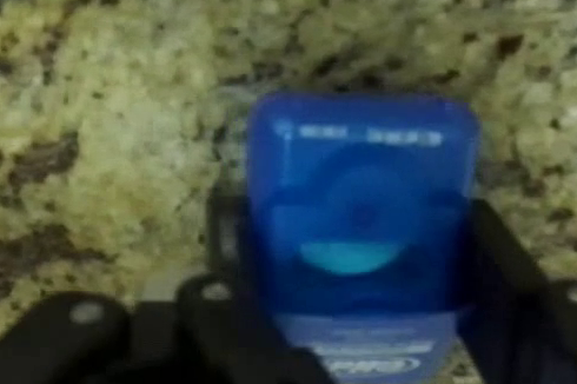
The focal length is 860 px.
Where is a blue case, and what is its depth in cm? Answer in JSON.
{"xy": [364, 197], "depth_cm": 14.7}
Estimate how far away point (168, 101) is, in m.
0.166
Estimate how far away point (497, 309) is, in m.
0.143
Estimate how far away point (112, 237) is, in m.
0.182
